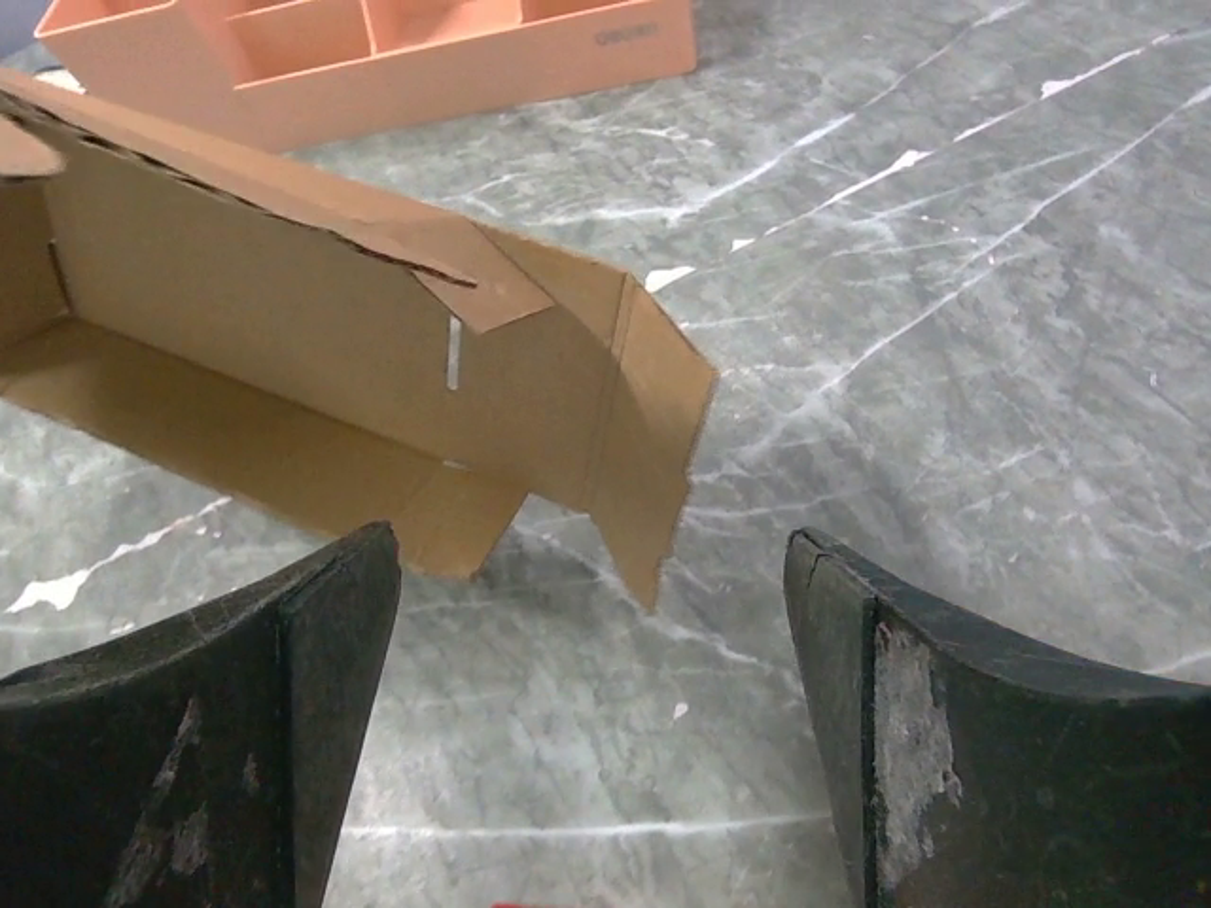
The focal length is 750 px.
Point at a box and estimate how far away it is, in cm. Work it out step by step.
Location: (271, 74)
Edges: (76, 75), (665, 75)
Size in the image = 665 - 76 = 589 px
Physical size: about 31.2 cm
Depth = focal length * physical size / size in the image = 750 * 31.2 / 589 = 39.7 cm
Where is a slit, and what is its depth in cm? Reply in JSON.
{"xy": [451, 386], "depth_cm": 24.8}
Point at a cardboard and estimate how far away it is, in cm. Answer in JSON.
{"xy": [330, 349], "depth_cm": 25.5}
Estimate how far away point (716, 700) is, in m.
0.236
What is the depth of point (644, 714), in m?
0.239
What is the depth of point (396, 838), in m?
0.237
